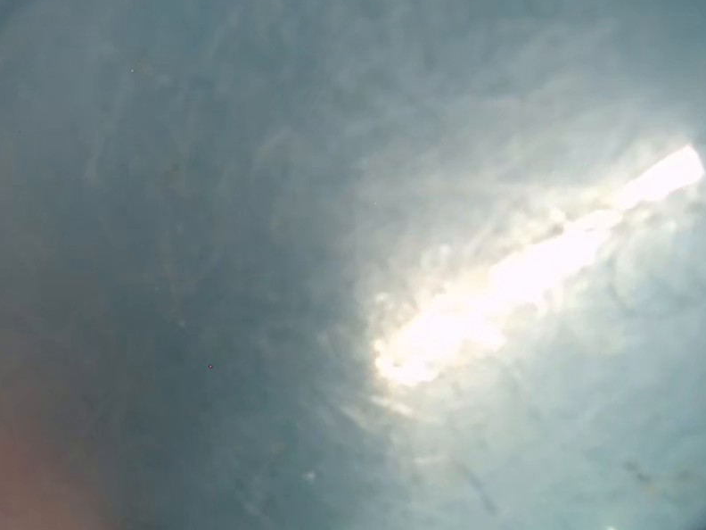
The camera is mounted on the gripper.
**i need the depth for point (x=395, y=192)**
7.2 cm

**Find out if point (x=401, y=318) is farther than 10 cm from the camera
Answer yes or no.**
no

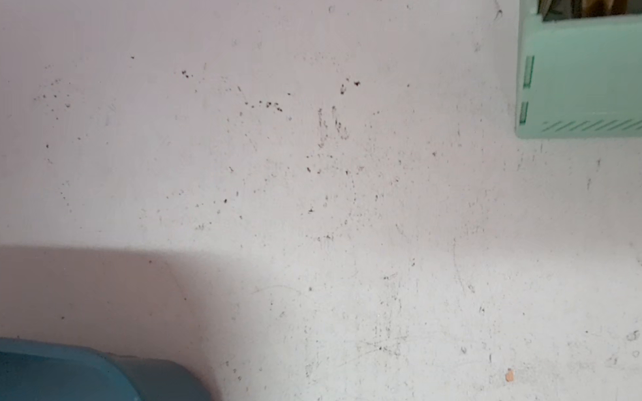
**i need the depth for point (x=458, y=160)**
24.2 cm

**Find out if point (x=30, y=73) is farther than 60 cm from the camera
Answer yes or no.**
no

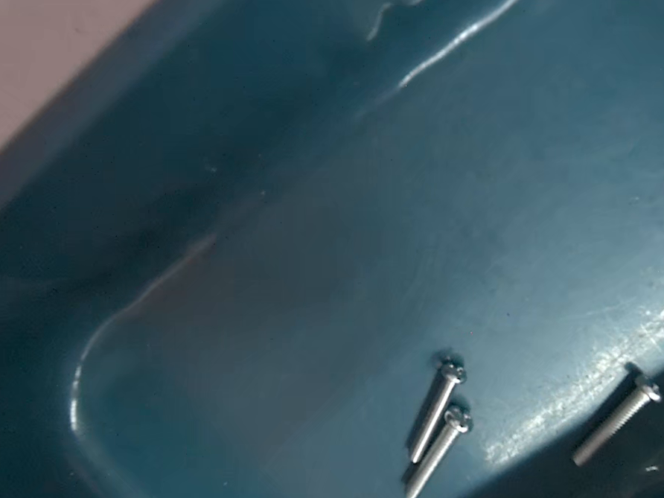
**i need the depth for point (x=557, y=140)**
12.4 cm

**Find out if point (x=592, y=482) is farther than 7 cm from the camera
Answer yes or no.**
yes

